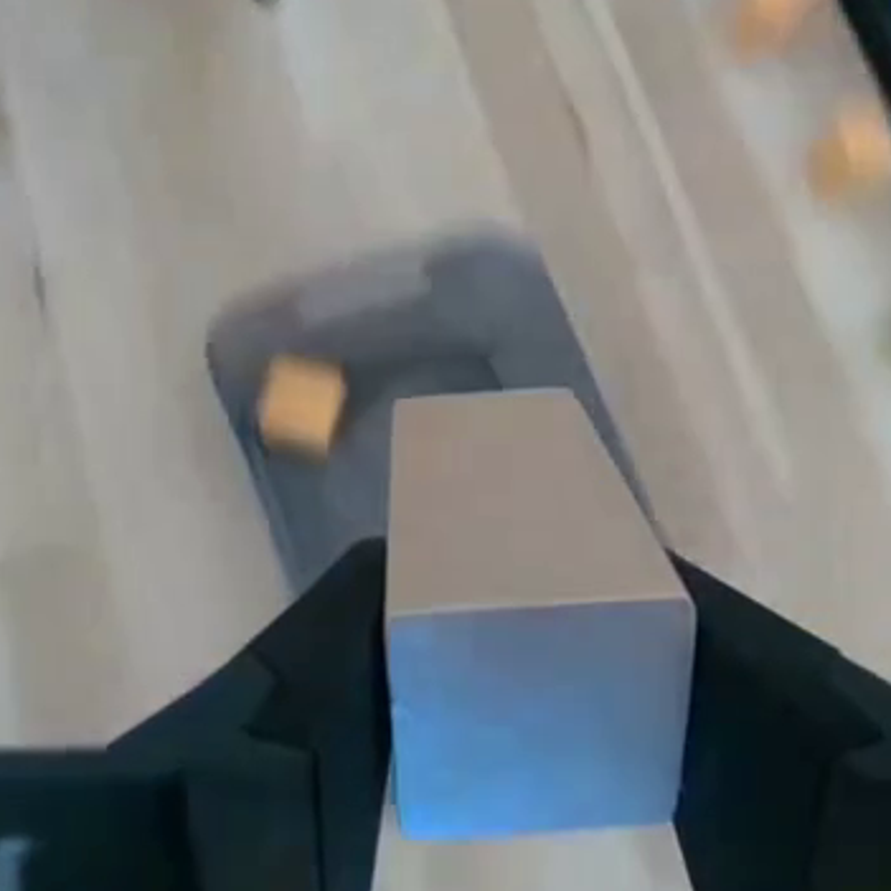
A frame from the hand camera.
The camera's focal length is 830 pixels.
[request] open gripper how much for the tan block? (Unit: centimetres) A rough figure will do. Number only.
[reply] 3
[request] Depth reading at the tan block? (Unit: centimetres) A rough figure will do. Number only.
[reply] 8
